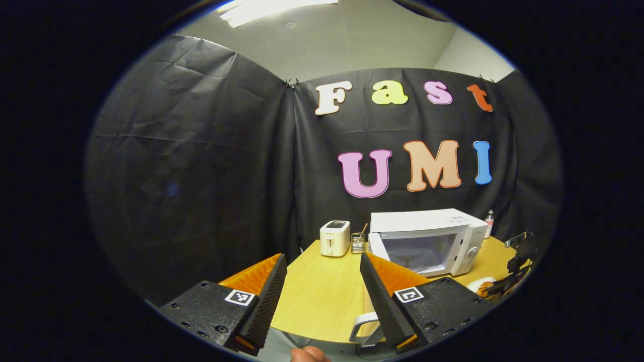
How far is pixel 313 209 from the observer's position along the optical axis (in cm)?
106.9

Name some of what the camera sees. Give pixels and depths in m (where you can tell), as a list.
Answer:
- white toaster (334, 238): 0.679 m
- utensil holder (358, 244): 0.724 m
- microwave (427, 236)

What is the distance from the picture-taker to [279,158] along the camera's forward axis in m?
1.008

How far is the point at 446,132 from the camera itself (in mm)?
717

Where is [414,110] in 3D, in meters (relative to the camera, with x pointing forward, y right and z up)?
(0.803, 0.597, 0.527)

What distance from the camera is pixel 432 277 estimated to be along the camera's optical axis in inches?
14.86

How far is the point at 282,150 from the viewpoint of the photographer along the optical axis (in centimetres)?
102.5

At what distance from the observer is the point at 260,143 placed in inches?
32.70

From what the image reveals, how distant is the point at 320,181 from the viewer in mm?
1051

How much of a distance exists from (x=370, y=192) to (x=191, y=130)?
977 mm

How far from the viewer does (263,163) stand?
848 millimetres

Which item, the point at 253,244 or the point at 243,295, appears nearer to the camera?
the point at 243,295

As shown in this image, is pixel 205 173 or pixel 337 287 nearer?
pixel 337 287

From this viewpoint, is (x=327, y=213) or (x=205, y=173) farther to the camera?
(x=327, y=213)

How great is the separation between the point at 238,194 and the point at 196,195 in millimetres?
218

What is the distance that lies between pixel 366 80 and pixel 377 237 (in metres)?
1.187

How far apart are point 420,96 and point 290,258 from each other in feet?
5.127

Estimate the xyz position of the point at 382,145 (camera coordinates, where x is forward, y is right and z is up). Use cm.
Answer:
(89.5, 36.5, 25.9)
